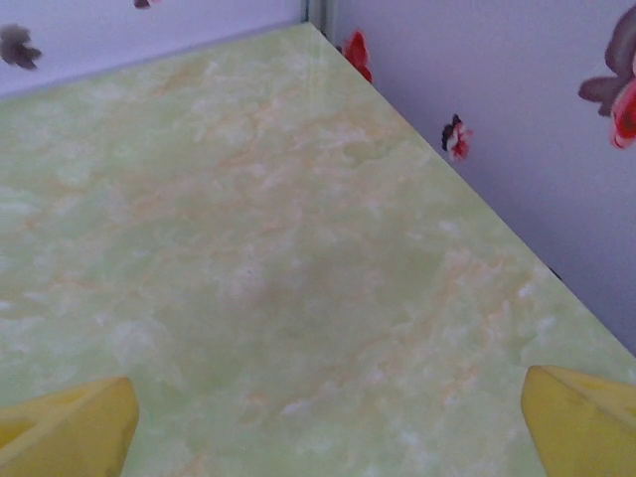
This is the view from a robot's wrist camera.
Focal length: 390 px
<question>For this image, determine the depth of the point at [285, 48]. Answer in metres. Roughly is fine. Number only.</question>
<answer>0.42</answer>
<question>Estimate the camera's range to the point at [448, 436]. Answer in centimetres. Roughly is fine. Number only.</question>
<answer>22</answer>
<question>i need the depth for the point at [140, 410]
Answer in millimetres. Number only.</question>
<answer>219</answer>
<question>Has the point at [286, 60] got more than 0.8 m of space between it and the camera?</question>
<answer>no</answer>
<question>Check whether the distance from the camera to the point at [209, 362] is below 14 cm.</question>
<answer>no</answer>
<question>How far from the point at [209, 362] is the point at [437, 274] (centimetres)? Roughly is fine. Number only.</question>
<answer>17</answer>
